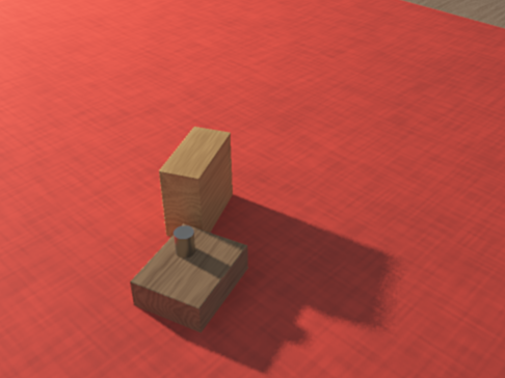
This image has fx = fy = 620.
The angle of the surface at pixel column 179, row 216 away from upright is 0 degrees.
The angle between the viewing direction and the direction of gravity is 53 degrees.
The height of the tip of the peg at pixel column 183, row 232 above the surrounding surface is 0.02m.
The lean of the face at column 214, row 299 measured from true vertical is 1 degree.
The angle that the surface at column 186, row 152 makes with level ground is 0 degrees.
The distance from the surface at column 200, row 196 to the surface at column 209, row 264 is 0.05m.
